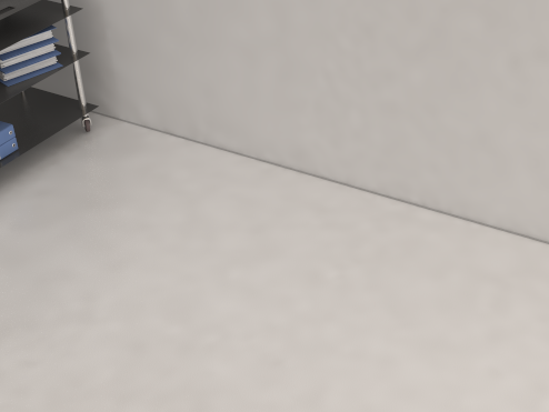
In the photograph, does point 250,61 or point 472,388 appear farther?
point 250,61

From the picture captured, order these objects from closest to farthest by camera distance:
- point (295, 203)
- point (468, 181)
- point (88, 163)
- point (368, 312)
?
point (368, 312), point (468, 181), point (295, 203), point (88, 163)

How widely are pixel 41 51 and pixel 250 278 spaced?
1.71m

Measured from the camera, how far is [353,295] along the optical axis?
4.20 m

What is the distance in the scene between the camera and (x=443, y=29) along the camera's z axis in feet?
13.7

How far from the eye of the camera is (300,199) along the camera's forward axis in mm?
4842

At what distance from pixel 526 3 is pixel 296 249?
1.49m

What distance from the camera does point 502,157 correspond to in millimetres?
4342

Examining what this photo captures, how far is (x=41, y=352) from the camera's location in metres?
4.02

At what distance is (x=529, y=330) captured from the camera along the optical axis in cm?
396

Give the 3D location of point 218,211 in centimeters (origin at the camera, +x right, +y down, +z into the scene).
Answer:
(-27, 3, 479)

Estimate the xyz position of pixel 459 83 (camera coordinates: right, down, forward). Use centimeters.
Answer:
(81, -54, 427)

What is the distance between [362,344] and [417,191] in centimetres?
104

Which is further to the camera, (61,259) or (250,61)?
(250,61)

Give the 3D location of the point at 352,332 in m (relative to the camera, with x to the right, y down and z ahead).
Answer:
(0.32, 0.51, 4.01)

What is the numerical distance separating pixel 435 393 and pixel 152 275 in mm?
1390

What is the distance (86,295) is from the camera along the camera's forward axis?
4.31 m

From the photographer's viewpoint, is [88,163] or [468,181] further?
[88,163]

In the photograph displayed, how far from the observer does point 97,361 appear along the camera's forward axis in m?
3.96

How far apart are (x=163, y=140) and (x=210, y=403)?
79.7 inches

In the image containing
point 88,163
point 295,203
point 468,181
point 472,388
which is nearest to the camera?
point 472,388

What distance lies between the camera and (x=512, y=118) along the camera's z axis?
4.21 m

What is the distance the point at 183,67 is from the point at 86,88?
0.78m
